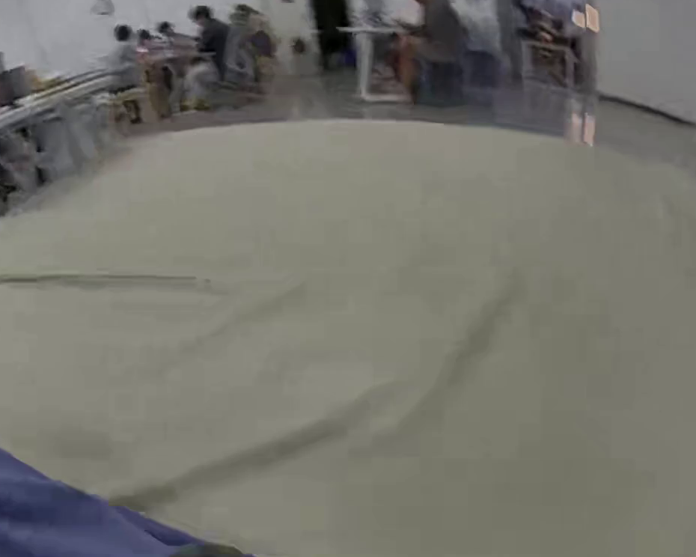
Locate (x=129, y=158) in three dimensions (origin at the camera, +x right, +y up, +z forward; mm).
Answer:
(-592, 369, 1087)

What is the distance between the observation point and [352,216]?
654mm

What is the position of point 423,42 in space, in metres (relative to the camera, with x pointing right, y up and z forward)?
(0.814, 2.122, 3.591)

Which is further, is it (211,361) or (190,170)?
(190,170)

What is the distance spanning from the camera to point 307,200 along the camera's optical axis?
2.324 ft

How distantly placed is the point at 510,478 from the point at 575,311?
0.825 ft

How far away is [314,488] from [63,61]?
8.905 meters

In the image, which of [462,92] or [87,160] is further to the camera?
[462,92]

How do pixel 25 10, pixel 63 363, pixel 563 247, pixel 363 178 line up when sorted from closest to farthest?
pixel 63 363 → pixel 563 247 → pixel 363 178 → pixel 25 10

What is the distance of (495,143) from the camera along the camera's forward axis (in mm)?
1058

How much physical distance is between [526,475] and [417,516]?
0.096 m

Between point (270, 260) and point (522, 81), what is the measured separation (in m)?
6.914

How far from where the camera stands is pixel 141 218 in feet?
2.273

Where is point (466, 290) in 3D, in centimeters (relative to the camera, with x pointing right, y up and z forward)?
(13.8, -0.9, 49.4)

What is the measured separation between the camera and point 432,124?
1.199 meters

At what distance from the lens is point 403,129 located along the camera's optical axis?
44.97 inches

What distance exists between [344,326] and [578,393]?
241mm

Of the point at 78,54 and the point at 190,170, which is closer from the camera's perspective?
the point at 190,170

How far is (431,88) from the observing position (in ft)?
14.146

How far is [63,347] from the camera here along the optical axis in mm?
397

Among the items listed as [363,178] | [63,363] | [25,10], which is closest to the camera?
[63,363]

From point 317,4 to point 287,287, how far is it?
271.70 inches

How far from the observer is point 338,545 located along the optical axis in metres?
0.243
